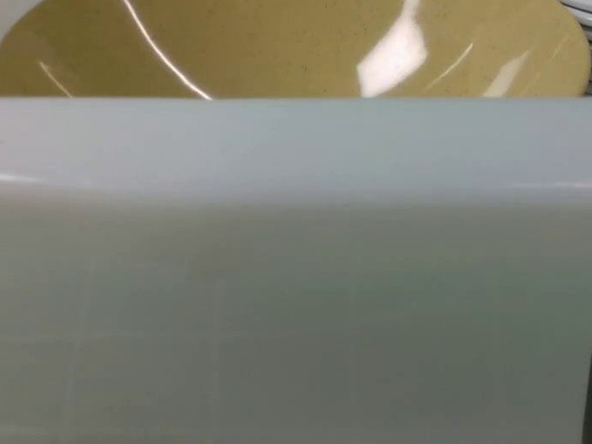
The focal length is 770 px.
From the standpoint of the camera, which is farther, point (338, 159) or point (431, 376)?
point (431, 376)

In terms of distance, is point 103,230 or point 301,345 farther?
point 301,345

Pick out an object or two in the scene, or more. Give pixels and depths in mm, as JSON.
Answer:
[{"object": "wide glossy tan-yellow bowl", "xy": [296, 14], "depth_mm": 370}, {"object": "large translucent white plastic tub", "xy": [363, 270], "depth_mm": 145}]

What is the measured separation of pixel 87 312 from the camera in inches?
6.70

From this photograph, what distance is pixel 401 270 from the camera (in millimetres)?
143

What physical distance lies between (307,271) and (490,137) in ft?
0.142

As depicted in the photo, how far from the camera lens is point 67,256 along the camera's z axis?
151mm

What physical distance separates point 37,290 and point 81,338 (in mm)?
20

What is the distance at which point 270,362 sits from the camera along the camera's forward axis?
18.8cm

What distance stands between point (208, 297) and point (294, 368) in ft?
0.126

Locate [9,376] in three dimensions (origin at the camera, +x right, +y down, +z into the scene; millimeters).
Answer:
(-70, 38, 200)

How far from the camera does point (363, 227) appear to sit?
13.0 centimetres

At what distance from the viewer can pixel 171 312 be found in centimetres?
16.7

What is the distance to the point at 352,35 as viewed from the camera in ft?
1.201

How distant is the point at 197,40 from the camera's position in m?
0.357

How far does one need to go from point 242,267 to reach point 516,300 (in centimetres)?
5.4

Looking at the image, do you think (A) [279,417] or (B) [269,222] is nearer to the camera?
(B) [269,222]

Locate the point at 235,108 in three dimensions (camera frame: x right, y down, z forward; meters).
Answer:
(-0.011, -0.021, 0.144)
